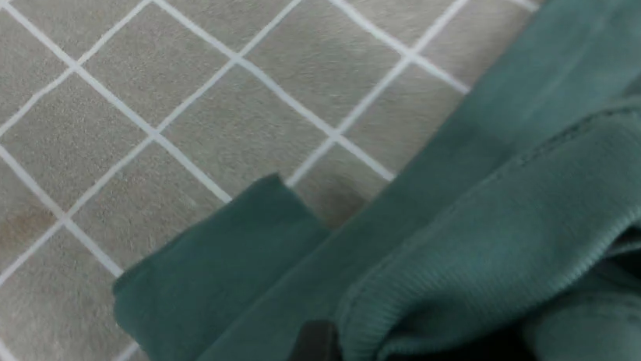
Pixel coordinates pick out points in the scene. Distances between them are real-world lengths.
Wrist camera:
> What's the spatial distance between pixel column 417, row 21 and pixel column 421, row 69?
2.4cm
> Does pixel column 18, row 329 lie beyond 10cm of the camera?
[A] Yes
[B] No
[A]
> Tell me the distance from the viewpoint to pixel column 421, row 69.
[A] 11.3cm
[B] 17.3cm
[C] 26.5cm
[C]
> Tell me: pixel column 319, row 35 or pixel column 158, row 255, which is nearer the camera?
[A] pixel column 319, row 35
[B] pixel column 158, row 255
[B]
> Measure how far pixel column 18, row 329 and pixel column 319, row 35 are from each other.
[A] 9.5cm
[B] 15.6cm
[B]
